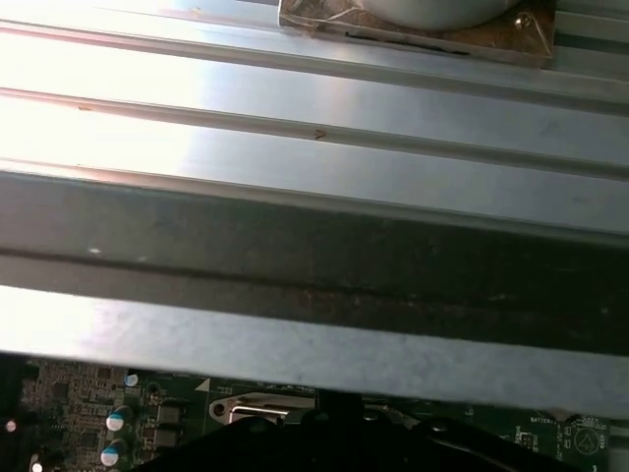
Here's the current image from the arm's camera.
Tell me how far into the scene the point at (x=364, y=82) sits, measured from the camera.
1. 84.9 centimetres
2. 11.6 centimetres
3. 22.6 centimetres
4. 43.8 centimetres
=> 3
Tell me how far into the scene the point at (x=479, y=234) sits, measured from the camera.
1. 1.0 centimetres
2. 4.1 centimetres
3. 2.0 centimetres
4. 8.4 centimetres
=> 2
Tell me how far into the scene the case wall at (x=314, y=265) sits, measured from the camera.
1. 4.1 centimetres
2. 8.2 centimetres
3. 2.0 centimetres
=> 1
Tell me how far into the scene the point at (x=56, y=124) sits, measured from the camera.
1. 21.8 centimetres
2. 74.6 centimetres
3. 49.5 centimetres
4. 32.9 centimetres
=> 1
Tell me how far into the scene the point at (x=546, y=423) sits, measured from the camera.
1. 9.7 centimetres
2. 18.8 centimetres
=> 2
